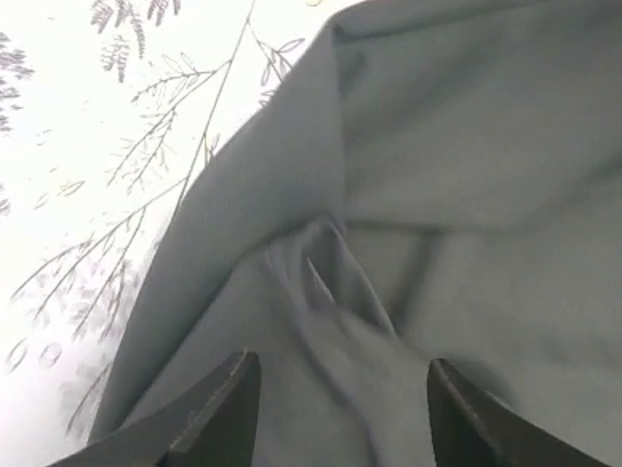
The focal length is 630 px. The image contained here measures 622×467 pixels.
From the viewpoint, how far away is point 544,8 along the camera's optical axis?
0.234 meters

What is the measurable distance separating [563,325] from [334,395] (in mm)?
96

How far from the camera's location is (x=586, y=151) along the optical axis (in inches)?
9.47

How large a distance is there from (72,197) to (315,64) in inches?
3.73

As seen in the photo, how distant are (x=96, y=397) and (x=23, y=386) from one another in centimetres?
2.5

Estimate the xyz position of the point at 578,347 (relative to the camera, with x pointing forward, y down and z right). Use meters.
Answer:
(0.245, 0.046, 0.108)

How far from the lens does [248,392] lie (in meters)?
0.136

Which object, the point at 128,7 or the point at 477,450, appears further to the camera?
the point at 128,7

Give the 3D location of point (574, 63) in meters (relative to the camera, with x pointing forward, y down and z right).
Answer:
(0.237, -0.064, 0.100)

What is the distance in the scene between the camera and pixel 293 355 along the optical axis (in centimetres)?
22.7

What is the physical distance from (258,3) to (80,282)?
11.4cm

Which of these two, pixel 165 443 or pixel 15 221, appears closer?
pixel 165 443

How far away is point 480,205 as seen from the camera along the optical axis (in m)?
0.237

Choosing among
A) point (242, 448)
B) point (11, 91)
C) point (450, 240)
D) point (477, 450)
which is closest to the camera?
point (477, 450)

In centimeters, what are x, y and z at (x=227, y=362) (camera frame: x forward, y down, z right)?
(13.6, 2.8, -1.8)

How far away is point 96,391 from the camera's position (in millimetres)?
225

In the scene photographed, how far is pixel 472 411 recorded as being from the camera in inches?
3.94

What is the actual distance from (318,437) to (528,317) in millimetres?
95

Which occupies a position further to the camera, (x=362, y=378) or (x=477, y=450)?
(x=362, y=378)

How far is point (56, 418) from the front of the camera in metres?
0.224

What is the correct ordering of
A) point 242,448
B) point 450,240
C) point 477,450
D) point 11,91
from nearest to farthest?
1. point 477,450
2. point 242,448
3. point 11,91
4. point 450,240

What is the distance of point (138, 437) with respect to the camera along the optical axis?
0.091m

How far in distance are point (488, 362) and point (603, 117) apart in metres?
0.105
